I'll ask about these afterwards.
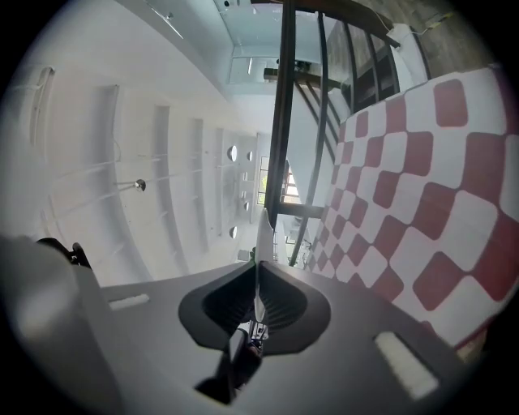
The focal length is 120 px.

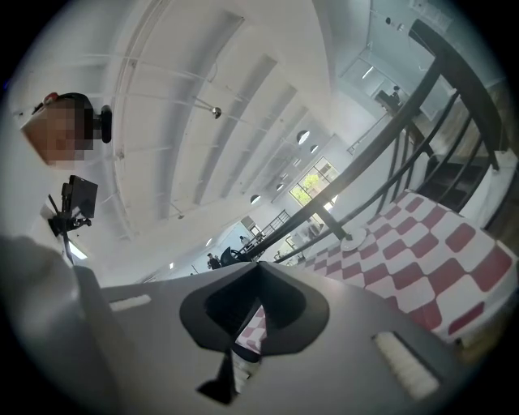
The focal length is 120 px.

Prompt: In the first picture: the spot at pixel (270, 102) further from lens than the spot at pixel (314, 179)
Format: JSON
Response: {"result": true}

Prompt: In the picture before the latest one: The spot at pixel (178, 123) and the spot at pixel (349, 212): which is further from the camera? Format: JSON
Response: {"result": "spot at pixel (178, 123)"}

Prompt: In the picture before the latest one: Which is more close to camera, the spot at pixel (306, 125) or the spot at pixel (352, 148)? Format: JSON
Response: {"result": "spot at pixel (352, 148)"}

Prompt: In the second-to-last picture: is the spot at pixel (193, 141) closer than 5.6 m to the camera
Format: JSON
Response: {"result": true}

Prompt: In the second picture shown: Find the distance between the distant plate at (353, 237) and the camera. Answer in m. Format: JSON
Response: {"result_m": 0.60}

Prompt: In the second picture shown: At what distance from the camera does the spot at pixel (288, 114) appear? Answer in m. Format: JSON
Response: {"result_m": 4.37}

